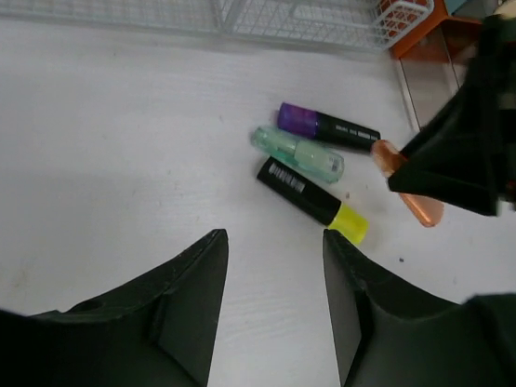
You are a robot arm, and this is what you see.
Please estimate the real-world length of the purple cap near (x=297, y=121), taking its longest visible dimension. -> It's 1.4 inches long.
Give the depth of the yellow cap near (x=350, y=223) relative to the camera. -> It's about 12.2 inches away.
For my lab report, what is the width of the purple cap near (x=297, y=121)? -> Close to 0.9 inches.
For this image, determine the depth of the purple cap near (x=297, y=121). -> Looks like 12.3 inches.
